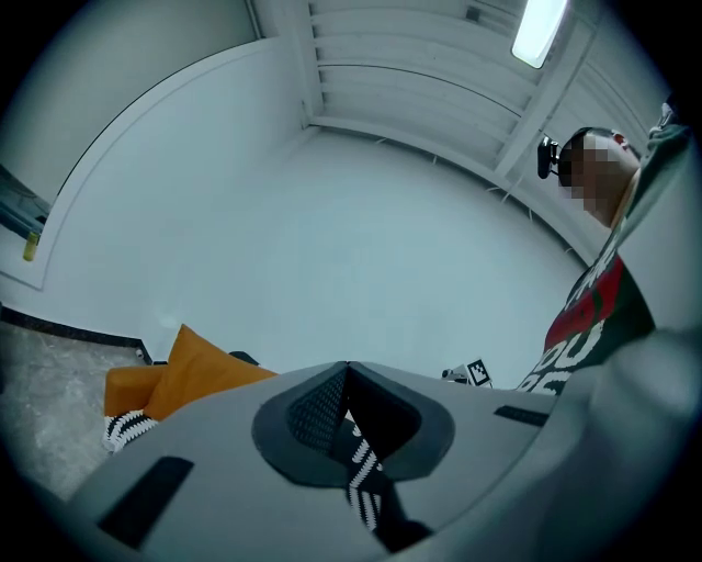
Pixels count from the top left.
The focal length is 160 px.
1. What depth does the camera see pixel x=378, y=220 at? Roughly is fine.
It's roughly 105 cm from the lens.
2. the depth at pixel x=394, y=173? Roughly is fine.
Estimated at 118 cm.
3. I'm trying to figure out how much farther back pixel x=443, y=265 is than pixel x=445, y=373. Any idea? Roughly is fine.
Something like 60 cm.
4. Pixel x=320, y=213 and pixel x=289, y=343: which of them is farther from the lens?
That's pixel x=320, y=213.
5. Camera-to-pixel x=495, y=270 range? Roughly is fine.
It's roughly 94 cm from the lens.
6. Any idea how far pixel x=394, y=173 is from pixel x=320, y=213? Roughly is fine.
70 cm
